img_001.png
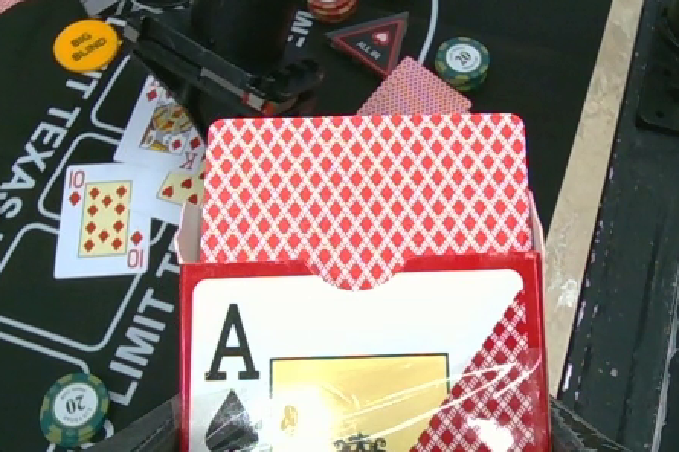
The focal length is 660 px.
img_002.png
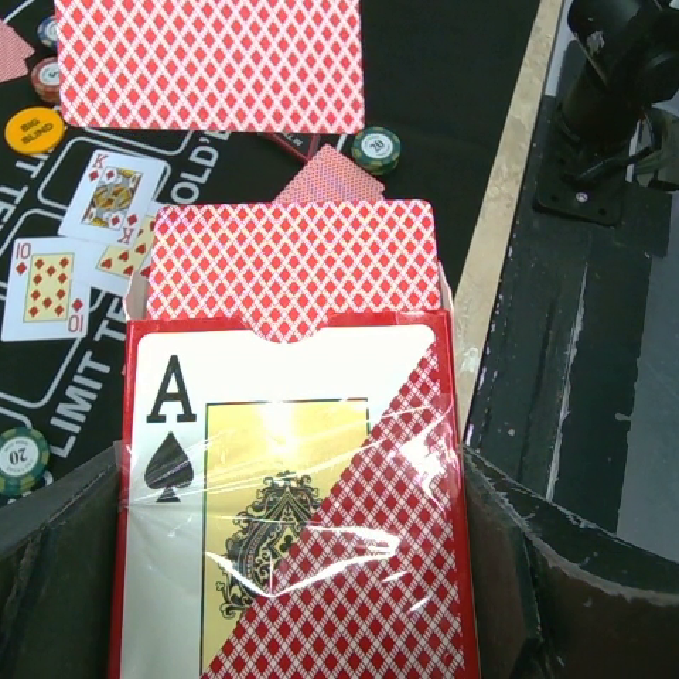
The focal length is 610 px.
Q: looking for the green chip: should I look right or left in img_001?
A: left
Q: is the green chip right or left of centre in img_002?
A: left
